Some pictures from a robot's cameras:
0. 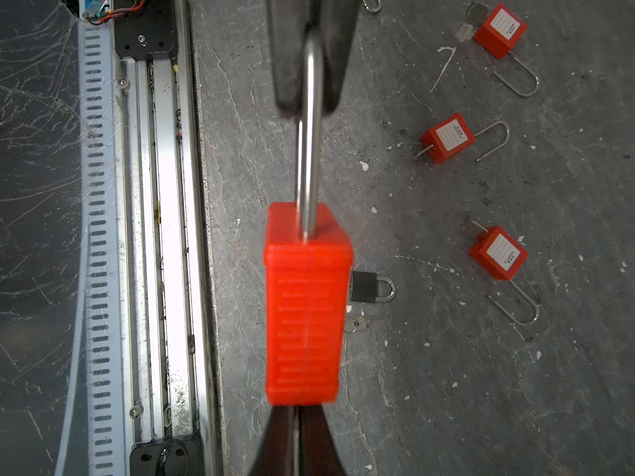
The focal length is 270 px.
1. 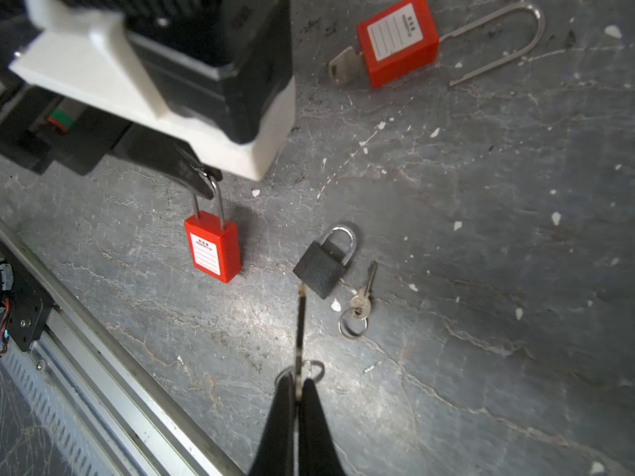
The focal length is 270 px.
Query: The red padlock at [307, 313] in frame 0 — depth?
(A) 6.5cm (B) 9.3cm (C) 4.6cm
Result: A
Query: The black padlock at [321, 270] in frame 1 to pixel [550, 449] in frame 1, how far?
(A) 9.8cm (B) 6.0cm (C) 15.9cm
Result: C
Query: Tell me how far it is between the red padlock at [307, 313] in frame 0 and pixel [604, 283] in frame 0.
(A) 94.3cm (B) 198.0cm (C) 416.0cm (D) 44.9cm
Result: D
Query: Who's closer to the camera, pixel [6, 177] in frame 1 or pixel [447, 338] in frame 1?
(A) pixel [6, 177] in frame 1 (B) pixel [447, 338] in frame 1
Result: B
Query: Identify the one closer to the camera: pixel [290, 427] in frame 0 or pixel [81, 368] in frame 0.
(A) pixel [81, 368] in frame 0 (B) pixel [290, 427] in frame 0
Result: B
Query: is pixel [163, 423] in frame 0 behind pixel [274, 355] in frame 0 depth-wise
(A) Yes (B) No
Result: A
